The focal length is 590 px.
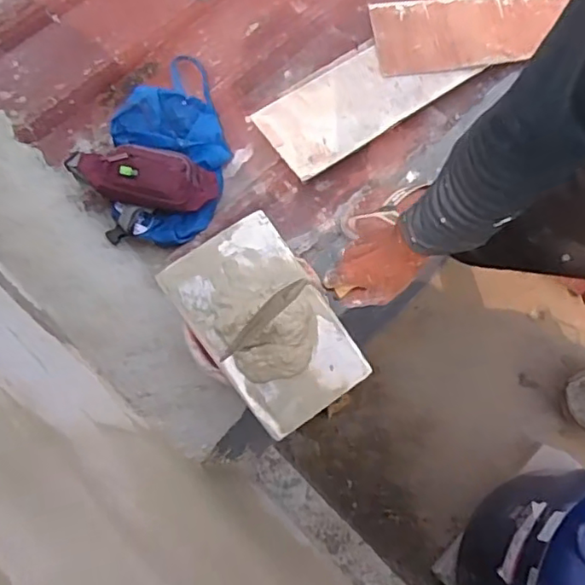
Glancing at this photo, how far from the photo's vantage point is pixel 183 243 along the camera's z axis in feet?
3.992

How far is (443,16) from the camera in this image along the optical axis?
1.352 meters

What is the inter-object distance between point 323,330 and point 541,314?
1493 mm

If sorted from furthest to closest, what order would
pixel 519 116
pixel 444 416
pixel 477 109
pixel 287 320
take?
pixel 444 416 > pixel 477 109 > pixel 287 320 > pixel 519 116

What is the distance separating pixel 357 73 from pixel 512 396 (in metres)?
1.305

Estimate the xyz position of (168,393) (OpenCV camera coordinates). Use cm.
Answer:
(-22.4, 18.2, 105.9)

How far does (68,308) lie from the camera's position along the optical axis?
1099 mm

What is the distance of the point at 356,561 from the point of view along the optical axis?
1666 mm

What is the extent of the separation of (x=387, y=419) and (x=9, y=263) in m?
1.380

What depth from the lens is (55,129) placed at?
1.329 meters

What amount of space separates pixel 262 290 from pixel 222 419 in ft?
0.883

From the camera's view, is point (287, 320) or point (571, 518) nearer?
point (287, 320)

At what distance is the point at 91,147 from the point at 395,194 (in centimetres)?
69.0

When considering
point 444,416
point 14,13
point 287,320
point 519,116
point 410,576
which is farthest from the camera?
point 444,416

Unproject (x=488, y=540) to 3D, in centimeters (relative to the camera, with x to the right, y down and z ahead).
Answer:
(54.9, 69.5, 164.6)

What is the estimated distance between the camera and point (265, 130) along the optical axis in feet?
4.186

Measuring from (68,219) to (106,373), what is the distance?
1.206 ft

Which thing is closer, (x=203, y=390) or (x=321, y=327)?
(x=321, y=327)

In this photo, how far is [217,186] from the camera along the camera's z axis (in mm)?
1243

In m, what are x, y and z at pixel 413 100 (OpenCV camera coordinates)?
(0.272, -0.434, 1.325)

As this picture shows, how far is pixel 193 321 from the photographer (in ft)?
3.146

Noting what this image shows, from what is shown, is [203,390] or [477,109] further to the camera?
[477,109]

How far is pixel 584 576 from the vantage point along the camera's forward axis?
111.4 centimetres
